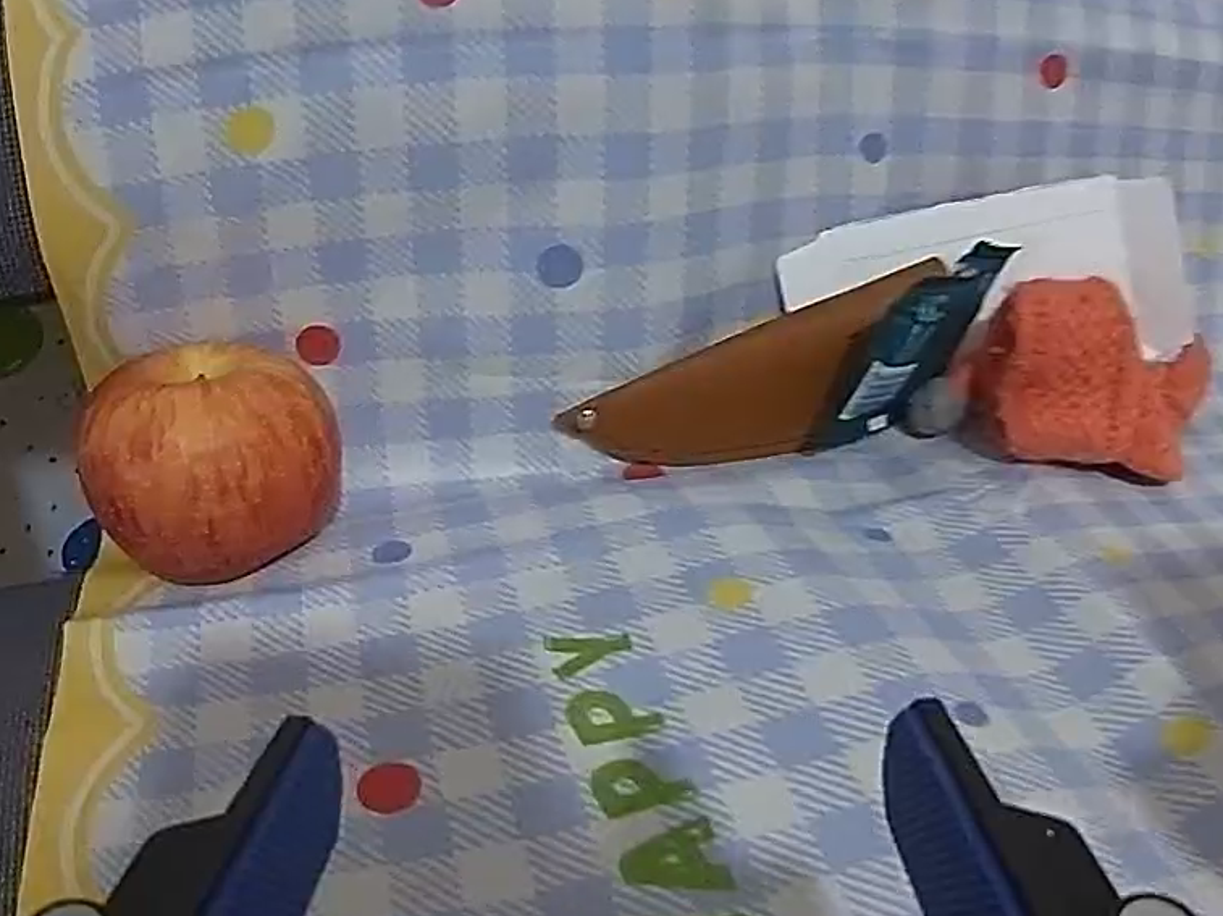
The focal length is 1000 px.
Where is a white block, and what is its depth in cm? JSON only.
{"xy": [1018, 230], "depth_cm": 35.1}
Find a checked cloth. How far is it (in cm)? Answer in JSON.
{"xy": [614, 44], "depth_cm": 28.6}
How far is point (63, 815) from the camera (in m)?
0.210
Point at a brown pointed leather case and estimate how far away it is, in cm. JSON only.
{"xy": [719, 407], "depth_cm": 34.8}
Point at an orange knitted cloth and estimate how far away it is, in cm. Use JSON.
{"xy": [1091, 383], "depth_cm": 31.7}
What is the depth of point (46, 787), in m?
0.216
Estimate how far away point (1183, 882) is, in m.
0.185
